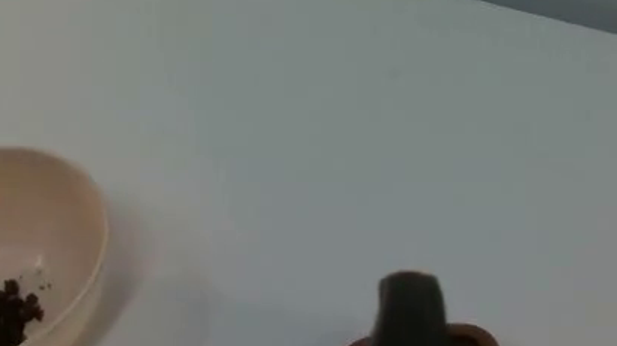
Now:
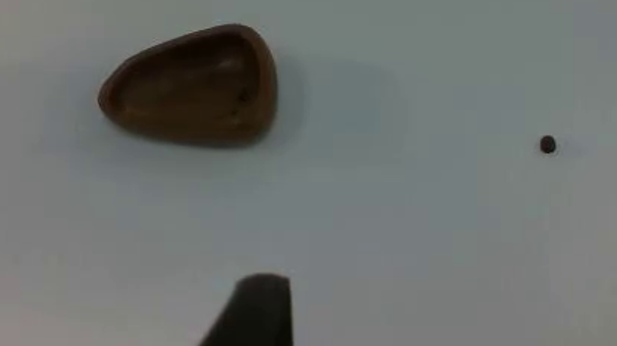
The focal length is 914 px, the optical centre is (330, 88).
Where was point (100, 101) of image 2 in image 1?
out of view
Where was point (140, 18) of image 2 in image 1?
[380, 278]
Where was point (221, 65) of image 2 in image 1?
out of view
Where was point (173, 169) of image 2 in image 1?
out of view
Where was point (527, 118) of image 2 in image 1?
out of view
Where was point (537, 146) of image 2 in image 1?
out of view
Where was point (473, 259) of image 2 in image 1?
out of view
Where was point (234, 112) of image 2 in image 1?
out of view
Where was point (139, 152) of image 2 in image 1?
out of view
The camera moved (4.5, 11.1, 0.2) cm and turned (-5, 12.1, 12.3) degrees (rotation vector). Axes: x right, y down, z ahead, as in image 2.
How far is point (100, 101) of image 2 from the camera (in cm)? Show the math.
Same point in image 1: out of view, so can't triangulate
Estimated depth: about 48.5 cm
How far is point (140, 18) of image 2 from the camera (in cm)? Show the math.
Same point in image 1: (380, 278)
Lens distortion: small
Without the rotation = (380, 278) rotated by (5, -12.1, -12.3) degrees = (219, 203)
Shift in y = 203 - 18 = 185 px
Pixels from centre = 203 - 88 = 115 px
Depth = (focal length * move down - pixels from centre * move ahead) / shift = (914 * 11.1 - 115 * 0.2) / 185 = (10145.4 - 23) / 185 = 10122.4 / 185 = 54.7 cm
